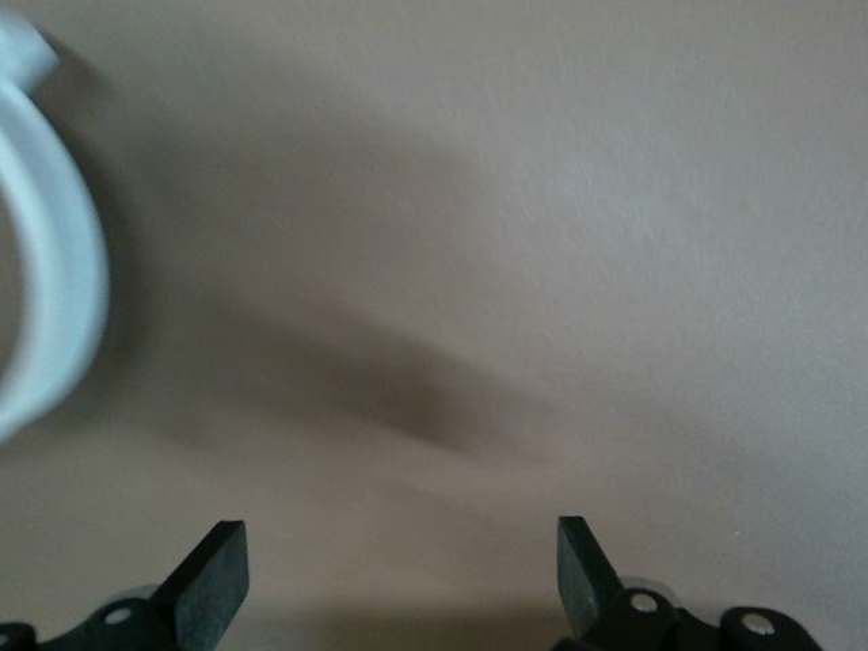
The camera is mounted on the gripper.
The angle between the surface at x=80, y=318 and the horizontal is 69 degrees.
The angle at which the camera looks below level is 73 degrees.
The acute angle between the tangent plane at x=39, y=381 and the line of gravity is 43 degrees.
